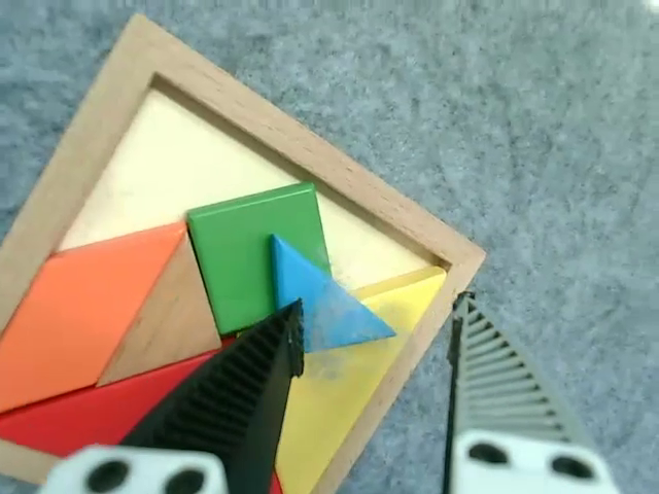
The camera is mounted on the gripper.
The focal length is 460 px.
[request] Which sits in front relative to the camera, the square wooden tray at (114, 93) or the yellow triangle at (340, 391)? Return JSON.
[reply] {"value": "square wooden tray"}
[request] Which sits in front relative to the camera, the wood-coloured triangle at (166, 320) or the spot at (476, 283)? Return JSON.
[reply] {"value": "wood-coloured triangle at (166, 320)"}
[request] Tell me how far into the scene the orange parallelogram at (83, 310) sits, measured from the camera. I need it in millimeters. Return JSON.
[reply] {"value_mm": 118}
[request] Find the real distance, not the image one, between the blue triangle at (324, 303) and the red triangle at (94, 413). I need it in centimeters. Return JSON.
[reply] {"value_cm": 6.8}
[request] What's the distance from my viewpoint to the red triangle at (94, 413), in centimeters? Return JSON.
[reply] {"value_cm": 12.4}
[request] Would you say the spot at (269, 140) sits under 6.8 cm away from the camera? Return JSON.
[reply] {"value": false}
